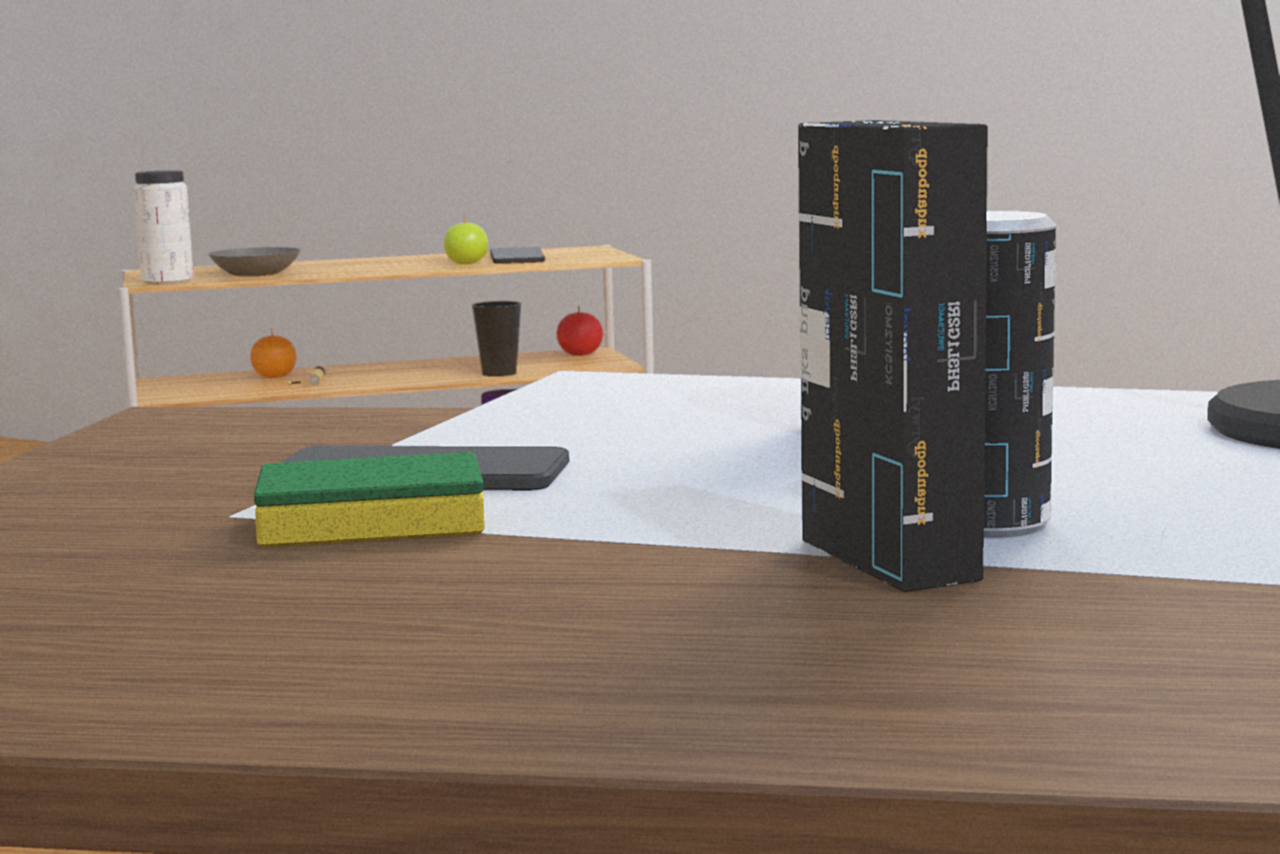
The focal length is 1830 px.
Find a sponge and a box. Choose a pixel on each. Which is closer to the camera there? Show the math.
Sponge: at (369, 499), depth ≈ 79.3 cm
Box: at (894, 346), depth ≈ 68.6 cm
Depths: 68.6 < 79.3
Closer: box
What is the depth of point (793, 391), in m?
1.13
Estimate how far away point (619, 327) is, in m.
4.39
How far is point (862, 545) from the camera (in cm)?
72.6
